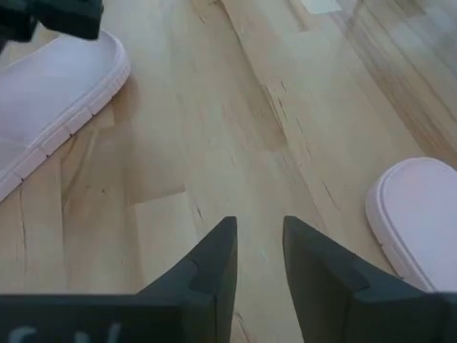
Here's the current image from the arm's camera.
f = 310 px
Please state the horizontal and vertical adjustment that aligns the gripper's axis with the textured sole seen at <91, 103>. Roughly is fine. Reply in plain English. Correction is 5 inches left and 1 inch up.
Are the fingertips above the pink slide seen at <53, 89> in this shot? No.
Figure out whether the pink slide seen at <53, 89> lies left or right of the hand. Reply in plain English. I'm going with left.
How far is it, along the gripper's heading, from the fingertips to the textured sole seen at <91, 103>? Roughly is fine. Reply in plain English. Something like 6 inches.
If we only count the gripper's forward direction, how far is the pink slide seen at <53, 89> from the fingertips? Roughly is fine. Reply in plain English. I'd say 6 inches.
